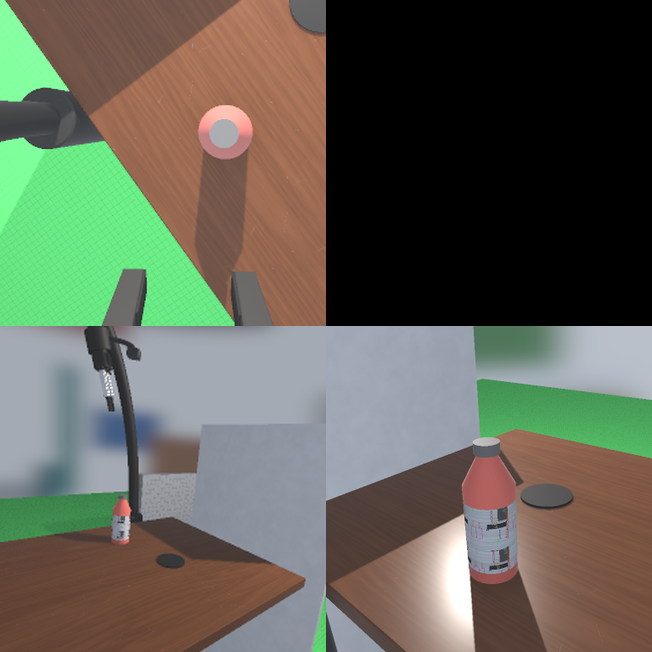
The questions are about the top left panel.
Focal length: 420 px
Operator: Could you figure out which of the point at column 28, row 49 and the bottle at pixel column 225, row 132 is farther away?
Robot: the point at column 28, row 49
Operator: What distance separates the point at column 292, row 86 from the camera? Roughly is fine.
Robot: ~57 cm
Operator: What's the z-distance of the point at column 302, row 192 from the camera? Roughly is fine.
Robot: ~58 cm
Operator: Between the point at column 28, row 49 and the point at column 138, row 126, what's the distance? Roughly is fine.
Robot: ~113 cm
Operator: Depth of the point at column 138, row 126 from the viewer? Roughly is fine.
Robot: ~61 cm
